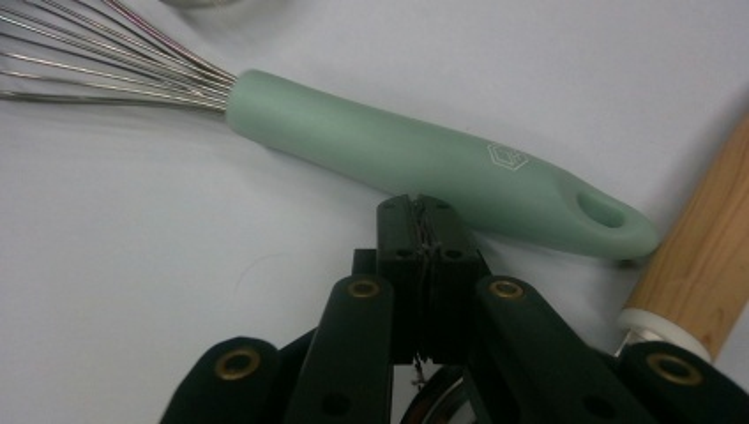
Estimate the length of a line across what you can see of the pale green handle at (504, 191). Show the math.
True size ~ 13.3 cm
Opposite edges: (228, 99), (655, 242)
Size in the image = sqrt((655 - 228)**2 + (242 - 99)**2) = 450 px
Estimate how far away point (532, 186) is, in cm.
10.6
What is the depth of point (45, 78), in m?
0.158
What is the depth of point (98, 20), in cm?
16.8
